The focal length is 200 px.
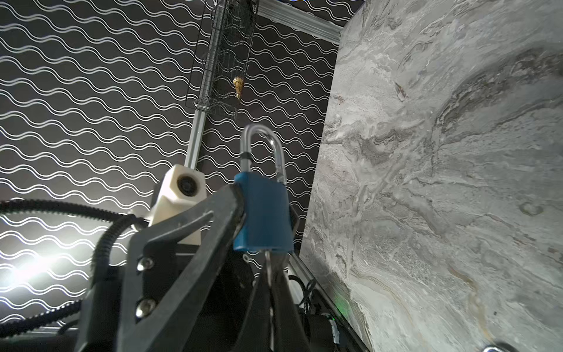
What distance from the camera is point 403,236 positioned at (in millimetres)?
295

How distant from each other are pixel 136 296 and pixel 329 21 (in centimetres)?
82.8

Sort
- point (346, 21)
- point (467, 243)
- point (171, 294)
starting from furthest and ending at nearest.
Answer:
point (346, 21) → point (467, 243) → point (171, 294)

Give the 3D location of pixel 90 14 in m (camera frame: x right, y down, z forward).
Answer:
(-0.496, -0.403, 0.538)

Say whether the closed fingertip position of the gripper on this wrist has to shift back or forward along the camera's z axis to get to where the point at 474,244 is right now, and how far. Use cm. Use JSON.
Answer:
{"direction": "forward", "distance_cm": 11.9}

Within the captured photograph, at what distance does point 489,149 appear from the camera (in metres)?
0.215

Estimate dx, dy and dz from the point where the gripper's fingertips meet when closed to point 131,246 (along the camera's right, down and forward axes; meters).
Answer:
(-0.077, -0.011, 0.016)

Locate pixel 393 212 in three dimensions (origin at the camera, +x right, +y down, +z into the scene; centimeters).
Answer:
(19.8, 6.3, 32.0)

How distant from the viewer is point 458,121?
25.1cm

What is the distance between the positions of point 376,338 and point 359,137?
1.135 feet

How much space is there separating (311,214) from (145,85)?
1.993 feet

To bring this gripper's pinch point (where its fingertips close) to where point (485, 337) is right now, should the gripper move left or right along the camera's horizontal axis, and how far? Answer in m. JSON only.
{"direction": "right", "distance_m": 0.210}

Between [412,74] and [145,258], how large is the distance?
0.432 meters

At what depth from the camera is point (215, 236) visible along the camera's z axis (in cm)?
8.6

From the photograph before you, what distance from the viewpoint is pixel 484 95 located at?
0.754 feet

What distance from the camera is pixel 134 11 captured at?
0.564m

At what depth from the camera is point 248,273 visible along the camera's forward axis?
0.136 meters

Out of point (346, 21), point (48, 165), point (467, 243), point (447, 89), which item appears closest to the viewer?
point (467, 243)

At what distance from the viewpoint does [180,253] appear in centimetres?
12.2

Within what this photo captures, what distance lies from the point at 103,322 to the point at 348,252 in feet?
1.325

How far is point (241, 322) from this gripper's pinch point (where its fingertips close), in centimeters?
3.2

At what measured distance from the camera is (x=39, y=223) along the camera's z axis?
1.704 ft

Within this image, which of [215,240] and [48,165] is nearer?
[215,240]

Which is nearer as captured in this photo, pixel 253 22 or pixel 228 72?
pixel 253 22

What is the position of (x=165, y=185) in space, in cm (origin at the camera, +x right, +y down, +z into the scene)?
(-9.1, 1.2, 16.9)

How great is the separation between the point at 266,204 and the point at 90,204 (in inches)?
26.40
